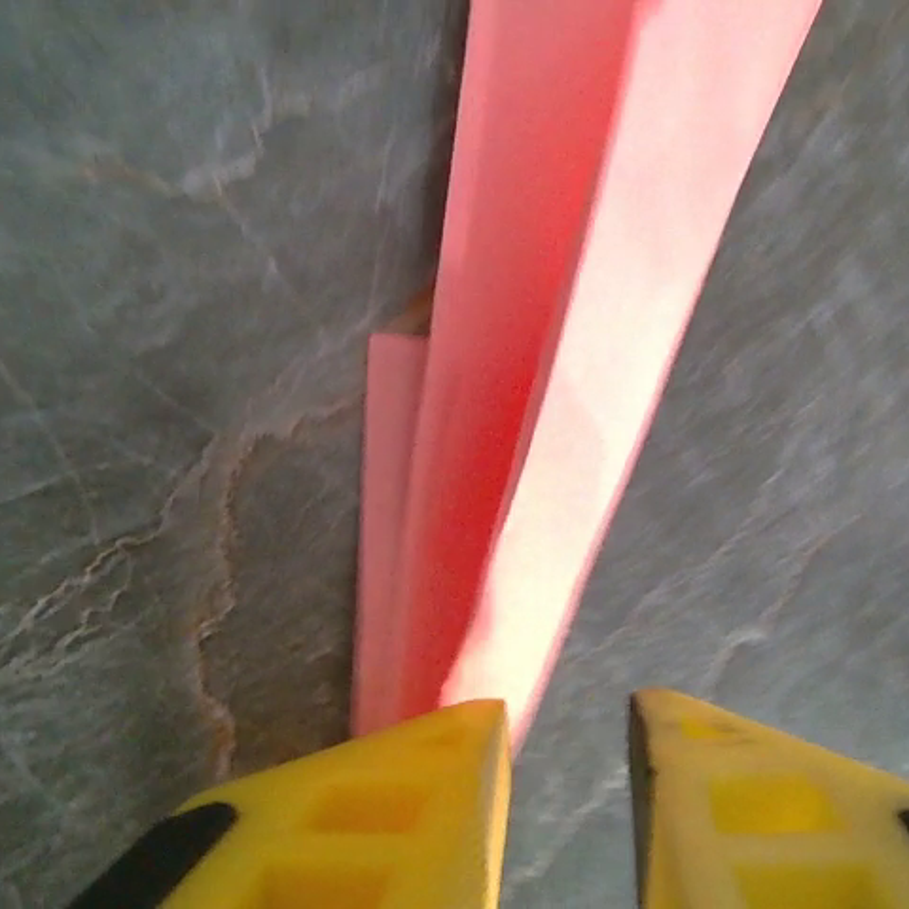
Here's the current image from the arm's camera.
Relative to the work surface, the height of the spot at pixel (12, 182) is 0 centimetres.
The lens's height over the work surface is 10 centimetres.
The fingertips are 2 centimetres off the work surface.
